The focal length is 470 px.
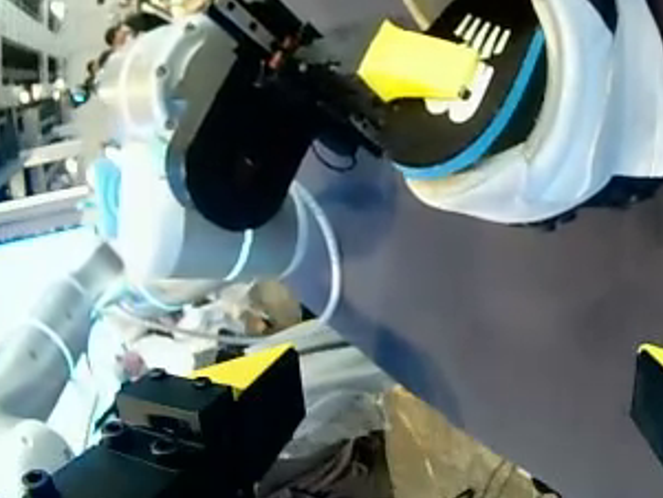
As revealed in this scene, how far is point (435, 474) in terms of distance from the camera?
226.7 centimetres

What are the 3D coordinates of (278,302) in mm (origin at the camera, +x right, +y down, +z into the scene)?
(-482, 479, 4106)

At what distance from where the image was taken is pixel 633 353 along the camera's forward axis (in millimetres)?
224

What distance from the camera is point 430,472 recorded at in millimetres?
2309

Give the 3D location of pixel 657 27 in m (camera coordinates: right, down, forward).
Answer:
(0.147, -0.102, 0.157)

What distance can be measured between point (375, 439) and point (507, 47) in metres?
2.97

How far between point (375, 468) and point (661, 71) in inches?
123.03

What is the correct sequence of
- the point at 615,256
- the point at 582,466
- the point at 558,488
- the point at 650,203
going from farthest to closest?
1. the point at 558,488
2. the point at 582,466
3. the point at 615,256
4. the point at 650,203

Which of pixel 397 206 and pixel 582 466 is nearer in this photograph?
pixel 582 466

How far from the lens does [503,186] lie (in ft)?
0.52

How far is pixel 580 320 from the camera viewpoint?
25.6 centimetres

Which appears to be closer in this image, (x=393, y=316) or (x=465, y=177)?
(x=465, y=177)

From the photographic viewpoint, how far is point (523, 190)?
0.522 feet

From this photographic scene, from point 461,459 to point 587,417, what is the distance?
1967 millimetres

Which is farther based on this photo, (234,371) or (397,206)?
(397,206)

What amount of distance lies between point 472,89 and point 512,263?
17.3cm

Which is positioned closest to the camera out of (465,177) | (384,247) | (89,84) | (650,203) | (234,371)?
(234,371)

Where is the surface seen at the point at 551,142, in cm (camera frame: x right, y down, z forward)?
(7.8, -3.8, 15.0)

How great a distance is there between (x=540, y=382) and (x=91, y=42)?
740.9 centimetres

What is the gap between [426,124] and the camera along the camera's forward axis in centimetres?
17.2

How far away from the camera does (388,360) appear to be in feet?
1.68

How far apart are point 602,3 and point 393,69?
90mm

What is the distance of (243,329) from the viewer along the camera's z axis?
4.66 m
